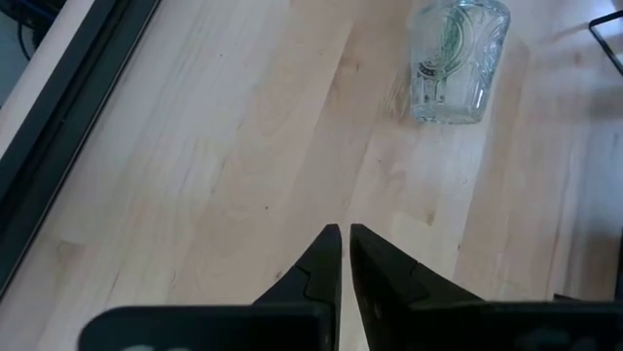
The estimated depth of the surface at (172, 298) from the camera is 0.168 metres.
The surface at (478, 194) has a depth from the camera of 0.317 metres.
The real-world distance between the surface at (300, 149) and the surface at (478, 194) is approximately 0.208 metres.
